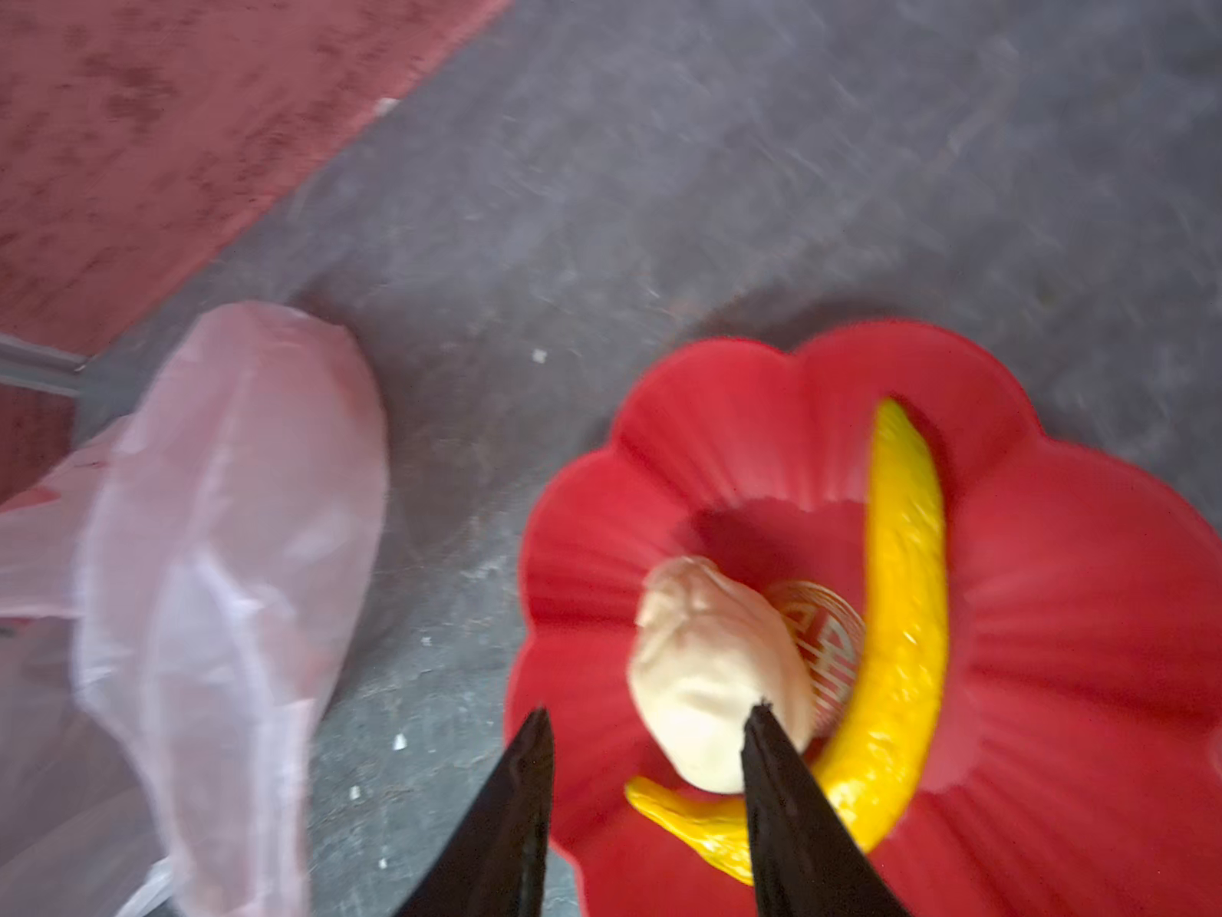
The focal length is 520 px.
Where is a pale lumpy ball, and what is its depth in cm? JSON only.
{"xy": [714, 657], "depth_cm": 18.4}
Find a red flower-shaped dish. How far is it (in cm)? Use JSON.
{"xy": [1082, 807], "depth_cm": 16.2}
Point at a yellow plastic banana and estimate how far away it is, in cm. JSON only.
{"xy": [867, 769], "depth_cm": 18.3}
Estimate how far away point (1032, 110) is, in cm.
23.0
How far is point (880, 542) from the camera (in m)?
0.19
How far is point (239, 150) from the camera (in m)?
0.49
